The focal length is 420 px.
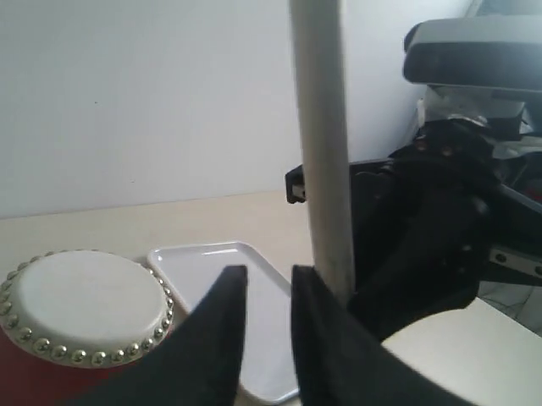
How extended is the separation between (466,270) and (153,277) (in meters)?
0.270

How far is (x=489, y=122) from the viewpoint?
0.194m

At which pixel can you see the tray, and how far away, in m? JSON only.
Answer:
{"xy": [198, 259], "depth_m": 0.614}

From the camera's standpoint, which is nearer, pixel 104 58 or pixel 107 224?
pixel 104 58

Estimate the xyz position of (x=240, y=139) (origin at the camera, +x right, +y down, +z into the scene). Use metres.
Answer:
(-0.056, -0.086, 0.813)

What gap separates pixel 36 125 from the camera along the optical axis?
0.509m

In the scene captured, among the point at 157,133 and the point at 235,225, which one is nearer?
the point at 157,133

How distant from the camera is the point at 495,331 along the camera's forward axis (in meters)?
0.782

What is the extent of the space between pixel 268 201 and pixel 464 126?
0.762 meters

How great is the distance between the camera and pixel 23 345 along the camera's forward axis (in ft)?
0.870

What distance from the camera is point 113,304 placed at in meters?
0.312

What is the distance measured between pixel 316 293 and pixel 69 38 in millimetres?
497

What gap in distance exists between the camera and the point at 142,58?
0.568m

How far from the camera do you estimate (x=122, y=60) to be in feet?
1.796

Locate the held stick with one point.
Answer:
(321, 143)

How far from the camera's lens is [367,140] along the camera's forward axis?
1.162 m

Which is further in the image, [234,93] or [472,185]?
[234,93]

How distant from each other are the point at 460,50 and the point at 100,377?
11.08 inches

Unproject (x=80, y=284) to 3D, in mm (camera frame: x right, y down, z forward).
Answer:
(-143, 76, 318)
